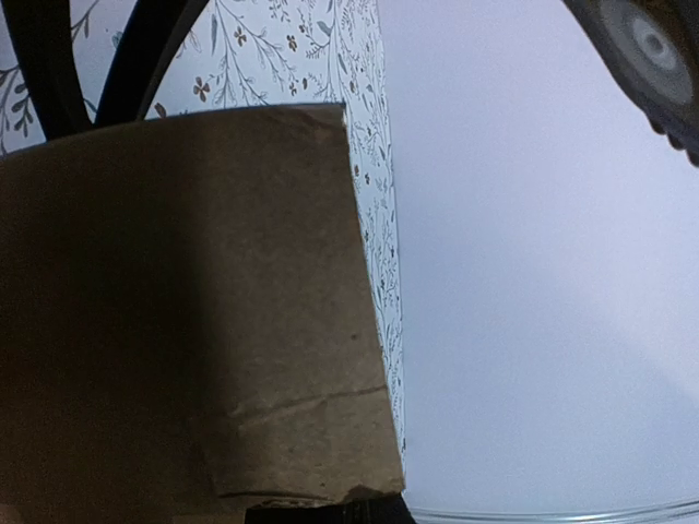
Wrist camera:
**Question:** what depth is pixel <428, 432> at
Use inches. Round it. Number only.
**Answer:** 25

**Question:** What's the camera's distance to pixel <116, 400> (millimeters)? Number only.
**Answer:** 51

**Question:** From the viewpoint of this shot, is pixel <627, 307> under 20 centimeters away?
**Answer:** Nope

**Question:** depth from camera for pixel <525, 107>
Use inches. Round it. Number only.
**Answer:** 20

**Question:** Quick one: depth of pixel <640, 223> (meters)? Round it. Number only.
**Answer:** 0.46

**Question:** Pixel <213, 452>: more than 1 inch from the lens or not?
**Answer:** Yep

